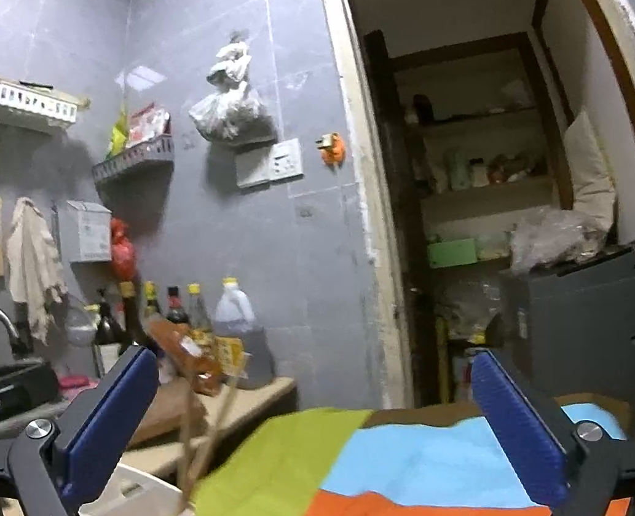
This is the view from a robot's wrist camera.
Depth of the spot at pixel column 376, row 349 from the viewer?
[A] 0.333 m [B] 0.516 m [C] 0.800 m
[C]
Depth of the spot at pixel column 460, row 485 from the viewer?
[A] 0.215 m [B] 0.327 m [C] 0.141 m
[B]
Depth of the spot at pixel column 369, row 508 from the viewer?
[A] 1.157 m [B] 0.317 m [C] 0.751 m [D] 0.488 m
[B]
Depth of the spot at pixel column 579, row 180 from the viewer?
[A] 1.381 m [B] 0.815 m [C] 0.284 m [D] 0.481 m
[A]
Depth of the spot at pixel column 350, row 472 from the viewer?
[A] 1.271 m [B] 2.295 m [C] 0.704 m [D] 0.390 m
[D]
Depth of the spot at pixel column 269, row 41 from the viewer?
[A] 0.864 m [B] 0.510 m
[A]
